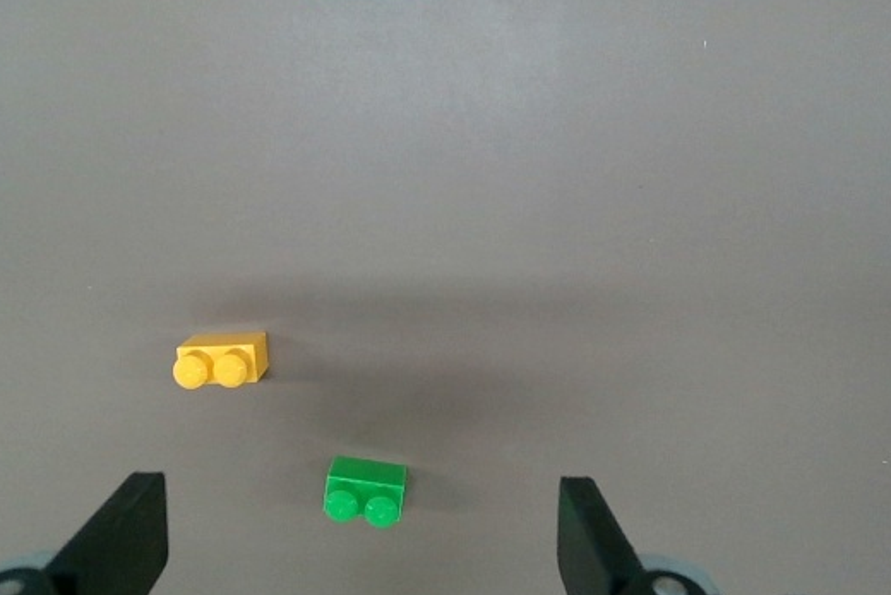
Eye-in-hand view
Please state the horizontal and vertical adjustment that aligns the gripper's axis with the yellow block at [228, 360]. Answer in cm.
It's 12.6 cm to the left and 6.0 cm down in the gripper's frame.
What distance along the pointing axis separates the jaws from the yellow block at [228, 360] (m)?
That'd be 0.335 m.
